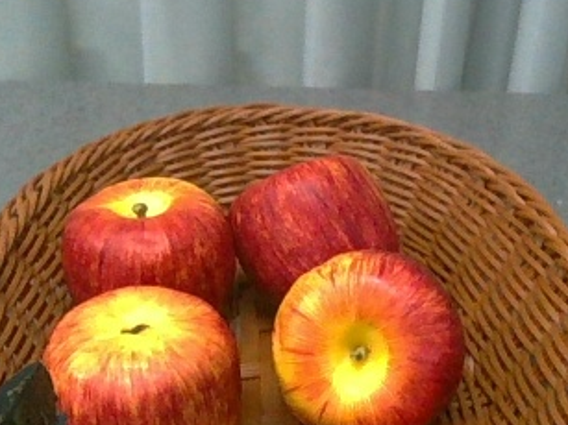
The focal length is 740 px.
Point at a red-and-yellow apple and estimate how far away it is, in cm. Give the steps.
Position in the image: (143, 231)
Opposite edges: (64, 236), (232, 247)
Size in pixels = √((232 - 64)² + (247 - 236)²) = 168 px
Physical size ≈ 6.8 cm
Depth = focal length × physical size / size in pixels = 740 × 6.8 / 168 = 30.0 cm
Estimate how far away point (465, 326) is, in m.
0.334
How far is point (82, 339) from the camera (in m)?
0.232
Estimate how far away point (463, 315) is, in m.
0.339
